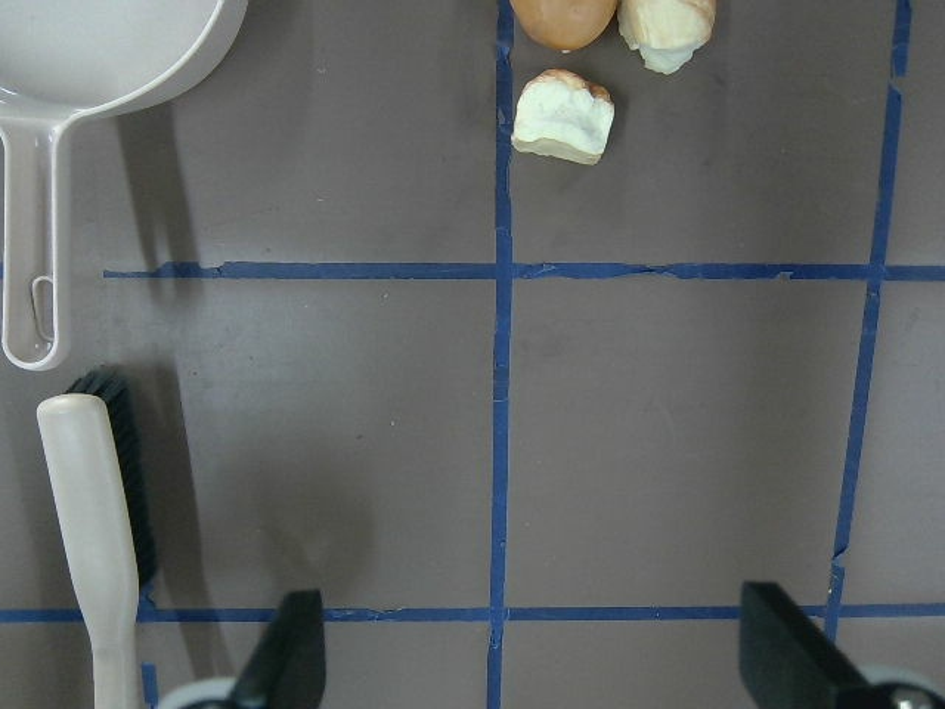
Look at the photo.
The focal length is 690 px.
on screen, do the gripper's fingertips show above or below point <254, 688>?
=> above
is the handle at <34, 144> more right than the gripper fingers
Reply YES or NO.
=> NO
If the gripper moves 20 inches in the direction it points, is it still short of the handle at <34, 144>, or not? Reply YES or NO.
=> NO
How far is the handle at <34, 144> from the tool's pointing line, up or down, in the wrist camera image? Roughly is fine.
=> up by 6 inches
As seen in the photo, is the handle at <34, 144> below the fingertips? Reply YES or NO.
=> NO
